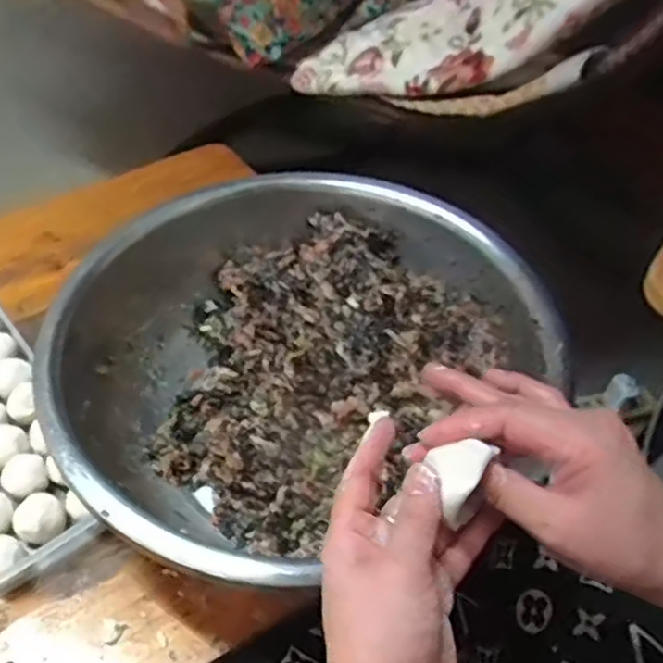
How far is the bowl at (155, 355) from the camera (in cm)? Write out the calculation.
Edges: (32, 378), (566, 378)
True size: about 44.3 cm
Apparent size = 566 - 32 = 534 px
Focal length: about 720 px
Depth = focal length * true size / apparent size = 720 * 44.3 / 534 = 59.7 cm
